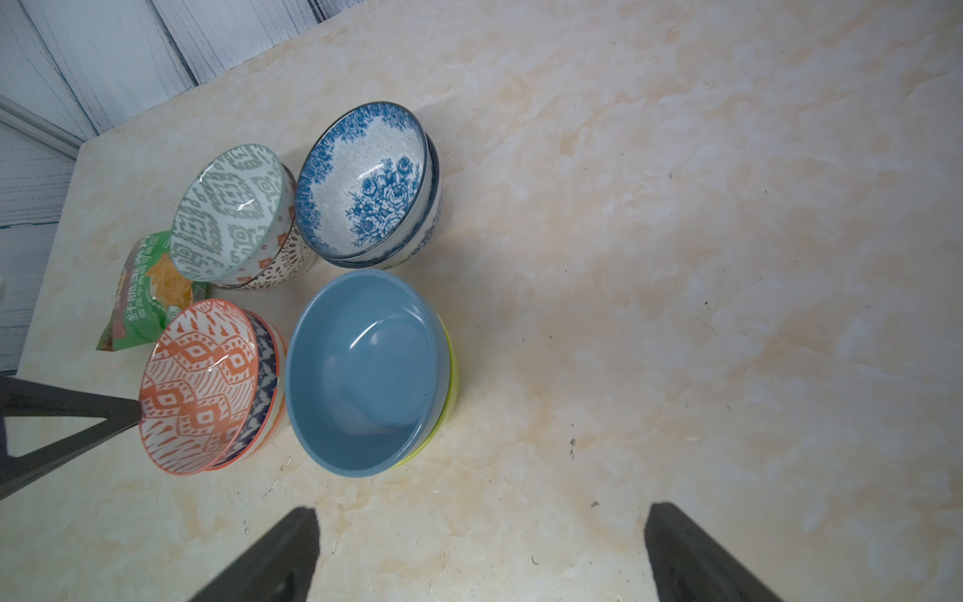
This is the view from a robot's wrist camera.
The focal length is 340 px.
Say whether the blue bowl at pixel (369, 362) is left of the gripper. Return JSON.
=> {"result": true}
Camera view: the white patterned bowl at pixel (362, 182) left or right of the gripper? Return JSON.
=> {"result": "left"}
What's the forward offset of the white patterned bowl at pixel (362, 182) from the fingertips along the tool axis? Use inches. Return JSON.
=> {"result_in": 9.8}
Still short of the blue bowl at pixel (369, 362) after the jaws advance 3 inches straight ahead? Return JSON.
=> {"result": true}
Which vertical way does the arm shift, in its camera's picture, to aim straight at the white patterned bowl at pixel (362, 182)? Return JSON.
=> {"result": "up"}
